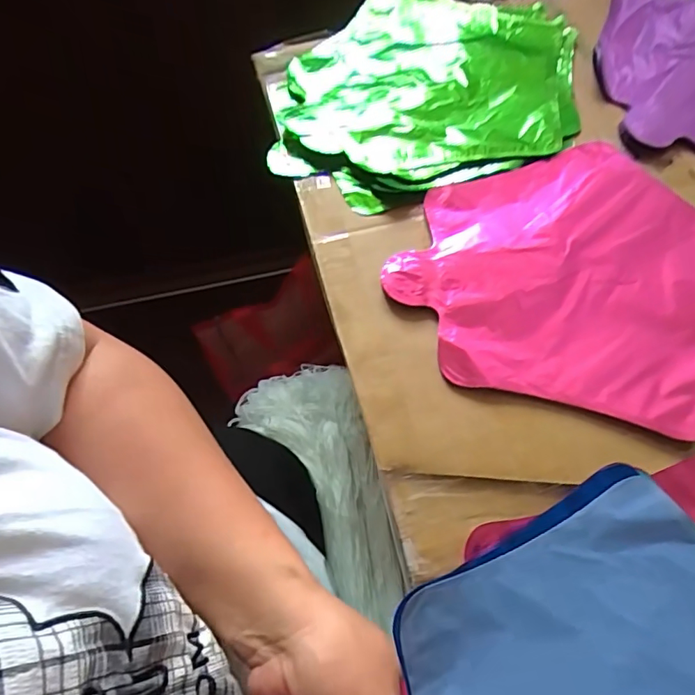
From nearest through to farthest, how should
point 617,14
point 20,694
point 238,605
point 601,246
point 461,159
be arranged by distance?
point 20,694 → point 238,605 → point 601,246 → point 461,159 → point 617,14

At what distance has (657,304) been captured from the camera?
1.125ft

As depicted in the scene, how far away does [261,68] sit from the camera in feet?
1.706

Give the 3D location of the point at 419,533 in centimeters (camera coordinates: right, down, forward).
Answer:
(4.2, 10.8, 28.3)

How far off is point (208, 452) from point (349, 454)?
0.837 feet

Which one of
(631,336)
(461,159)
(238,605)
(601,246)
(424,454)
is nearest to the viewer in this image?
(238,605)

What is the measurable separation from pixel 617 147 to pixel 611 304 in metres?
0.165

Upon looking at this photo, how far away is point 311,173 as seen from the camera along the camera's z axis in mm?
424

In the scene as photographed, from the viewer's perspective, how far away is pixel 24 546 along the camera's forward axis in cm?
17.0

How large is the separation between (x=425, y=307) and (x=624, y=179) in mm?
204

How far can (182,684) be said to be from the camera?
20.0cm

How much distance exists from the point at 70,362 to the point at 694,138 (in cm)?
49.1

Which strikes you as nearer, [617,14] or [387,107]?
[387,107]

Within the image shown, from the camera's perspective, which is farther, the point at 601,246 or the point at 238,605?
the point at 601,246

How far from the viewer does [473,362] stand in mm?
322

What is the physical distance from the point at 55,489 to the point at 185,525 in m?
0.072

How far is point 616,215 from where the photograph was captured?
377mm

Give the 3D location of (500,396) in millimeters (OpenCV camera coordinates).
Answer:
(98, 31, 315)

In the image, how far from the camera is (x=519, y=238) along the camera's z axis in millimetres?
369

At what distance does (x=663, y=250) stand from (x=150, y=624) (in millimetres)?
394

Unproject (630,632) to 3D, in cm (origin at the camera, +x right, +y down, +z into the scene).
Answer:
(15.0, 15.1, 24.6)

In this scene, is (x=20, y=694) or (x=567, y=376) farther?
(x=567, y=376)

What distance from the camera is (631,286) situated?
1.148 ft
